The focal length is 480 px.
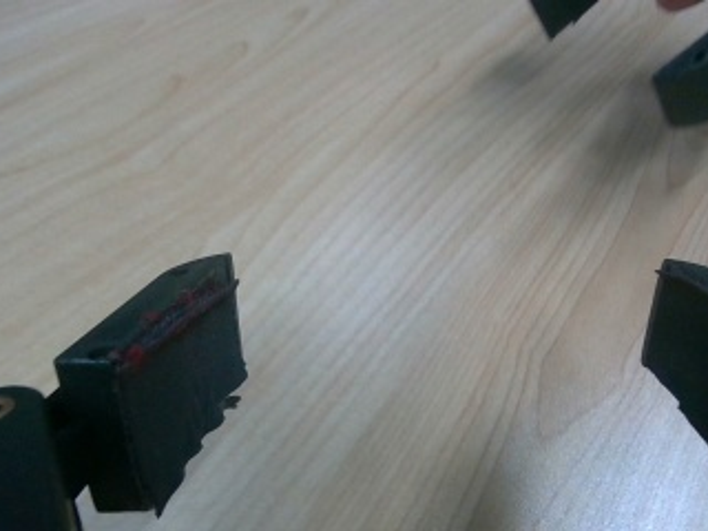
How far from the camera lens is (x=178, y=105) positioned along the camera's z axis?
23.5cm

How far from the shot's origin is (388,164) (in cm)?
20.5

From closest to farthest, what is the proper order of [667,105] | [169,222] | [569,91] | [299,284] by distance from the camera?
1. [667,105]
2. [299,284]
3. [169,222]
4. [569,91]

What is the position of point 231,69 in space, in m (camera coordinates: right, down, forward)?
(-0.062, -0.101, 0.253)

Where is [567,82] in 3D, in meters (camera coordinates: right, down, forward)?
(0.111, -0.095, 0.239)

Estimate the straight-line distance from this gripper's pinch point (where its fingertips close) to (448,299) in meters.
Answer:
0.051

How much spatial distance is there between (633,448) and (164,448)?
4.84 inches

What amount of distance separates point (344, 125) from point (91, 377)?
179 mm

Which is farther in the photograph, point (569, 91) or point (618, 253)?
point (569, 91)

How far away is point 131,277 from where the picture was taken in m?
0.173

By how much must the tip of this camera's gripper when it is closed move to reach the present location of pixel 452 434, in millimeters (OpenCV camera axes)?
(8, 40, 22)

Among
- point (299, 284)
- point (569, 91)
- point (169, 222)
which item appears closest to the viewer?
point (299, 284)

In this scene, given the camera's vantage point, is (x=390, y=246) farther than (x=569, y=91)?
No

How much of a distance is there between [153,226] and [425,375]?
0.116 m

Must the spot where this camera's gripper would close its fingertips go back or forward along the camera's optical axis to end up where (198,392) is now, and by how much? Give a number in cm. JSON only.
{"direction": "back", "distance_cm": 3.2}

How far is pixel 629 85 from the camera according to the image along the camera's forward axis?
0.237m

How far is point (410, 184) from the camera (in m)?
0.197

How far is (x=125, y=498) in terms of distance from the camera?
6.8 centimetres

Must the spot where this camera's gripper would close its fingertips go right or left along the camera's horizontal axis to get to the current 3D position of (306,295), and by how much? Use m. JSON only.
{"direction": "left", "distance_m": 0.036}

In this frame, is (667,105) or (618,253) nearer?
(667,105)

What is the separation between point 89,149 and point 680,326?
227 mm

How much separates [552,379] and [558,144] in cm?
11.7

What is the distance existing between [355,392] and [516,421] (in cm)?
4.8

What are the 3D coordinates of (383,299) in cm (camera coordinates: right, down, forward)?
(1.0, 1.2, 16.3)

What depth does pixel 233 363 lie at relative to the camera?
0.300ft

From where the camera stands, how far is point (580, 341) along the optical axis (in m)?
0.149

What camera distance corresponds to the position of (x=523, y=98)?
231 mm
